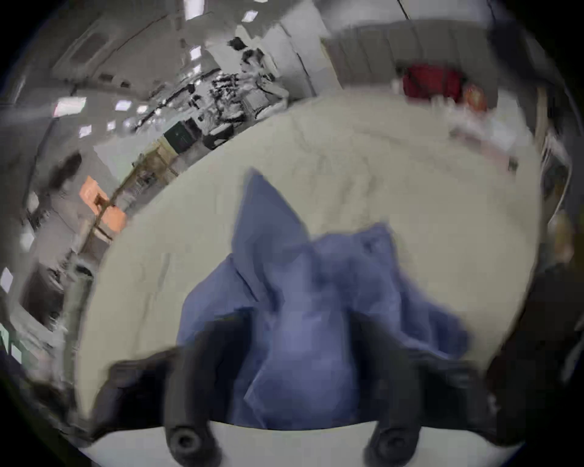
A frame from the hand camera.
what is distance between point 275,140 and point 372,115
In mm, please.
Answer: 301 millimetres
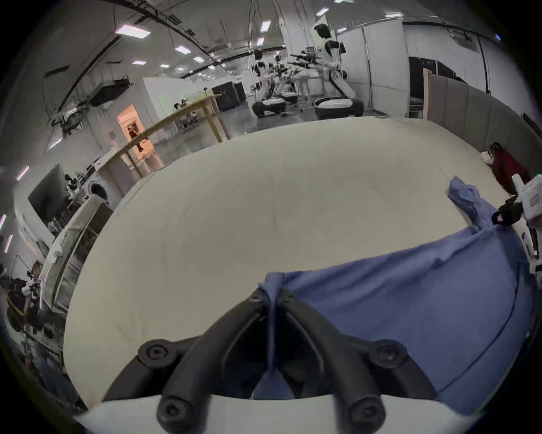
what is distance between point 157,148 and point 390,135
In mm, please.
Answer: 7293 millimetres
